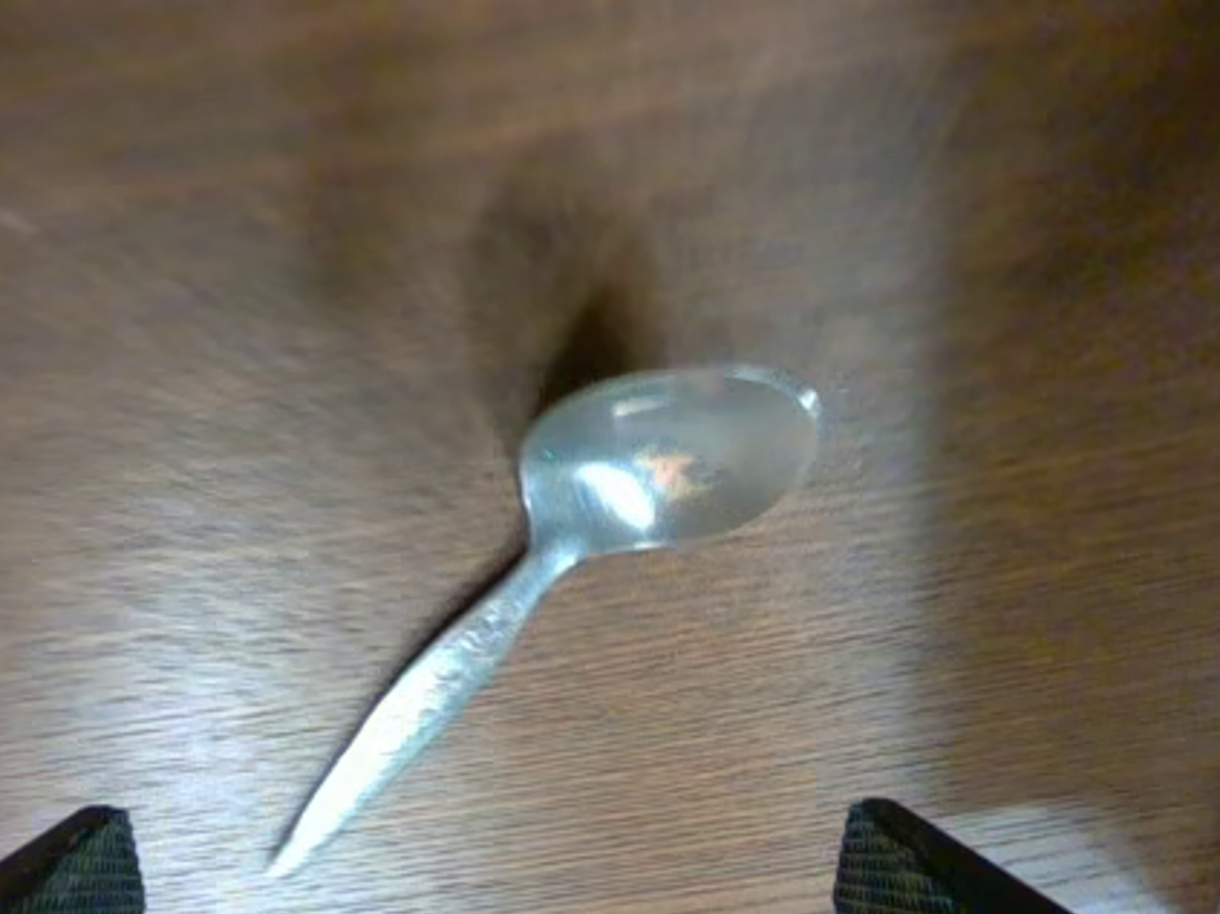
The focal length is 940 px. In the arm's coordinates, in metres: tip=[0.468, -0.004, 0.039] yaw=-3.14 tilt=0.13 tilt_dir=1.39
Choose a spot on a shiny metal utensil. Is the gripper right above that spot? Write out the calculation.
Shiny metal utensil: pixel (670, 451)
Spot straight below the gripper: (497, 592)
Error right in the image ≈ 0.020 m
Error up in the image ≈ 0.029 m
Image right, in the arm's axes = (cos(yaw), sin(yaw)) = (cos(-3.14), sin(-3.14)) = (-1.000, -0.002)
Image up, in the arm's axes = (-sin(yaw), cos(yaw)) = (0.002, -1.000)
Move = error right × image right + error up × image up = 0.020 × (-1.000, -0.002) + 0.029 × (0.002, -1.000) = (-0.020, -0.029) m
New position = tip + move = (0.468, -0.004) + (-0.020, -0.029) = (0.448, -0.033) m
Distance to move = √((-0.020)² + (-0.029)²) = 0.035 m
Lined up (within 0.02 m)? 0.035 ≥ 0.02, so no
